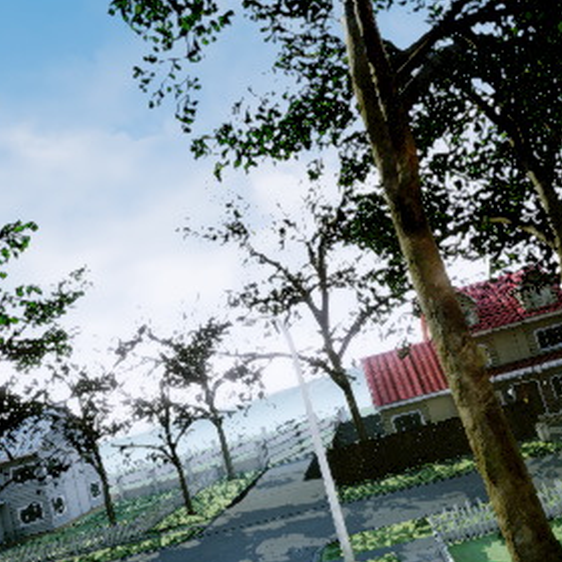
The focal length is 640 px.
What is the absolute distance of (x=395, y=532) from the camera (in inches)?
905

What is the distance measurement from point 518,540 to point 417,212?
8.21 meters

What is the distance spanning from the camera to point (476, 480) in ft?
94.1

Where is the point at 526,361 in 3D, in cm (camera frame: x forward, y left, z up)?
(3987, -1507, -506)

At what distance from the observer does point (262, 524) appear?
31.3 m

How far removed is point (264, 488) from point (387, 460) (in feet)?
38.4

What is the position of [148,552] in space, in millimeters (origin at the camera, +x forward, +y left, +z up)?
(31742, 6710, -13713)

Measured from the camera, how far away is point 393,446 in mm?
35963

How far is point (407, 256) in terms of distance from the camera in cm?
1687

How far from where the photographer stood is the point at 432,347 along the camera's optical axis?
4450 centimetres

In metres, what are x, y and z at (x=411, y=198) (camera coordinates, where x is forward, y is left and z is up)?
(16.58, -3.31, 2.06)

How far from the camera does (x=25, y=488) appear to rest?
4760 centimetres

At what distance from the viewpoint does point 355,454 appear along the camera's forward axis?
36.1 metres

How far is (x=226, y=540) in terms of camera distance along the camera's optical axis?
2966 centimetres
